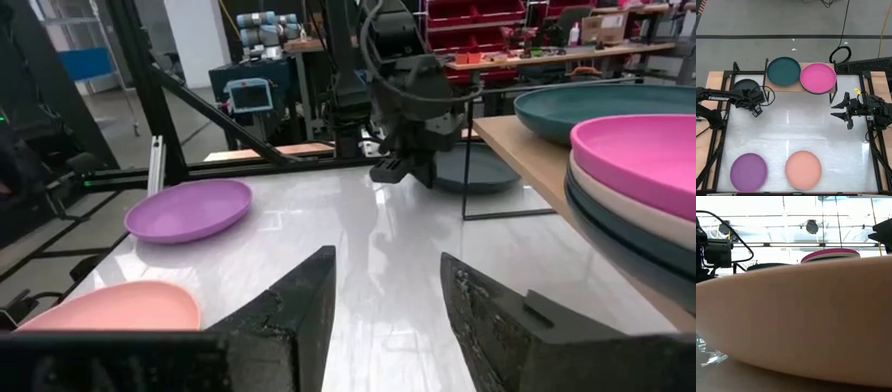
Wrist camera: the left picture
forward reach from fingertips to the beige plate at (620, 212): 3.8 centimeters
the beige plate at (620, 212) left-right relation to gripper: right
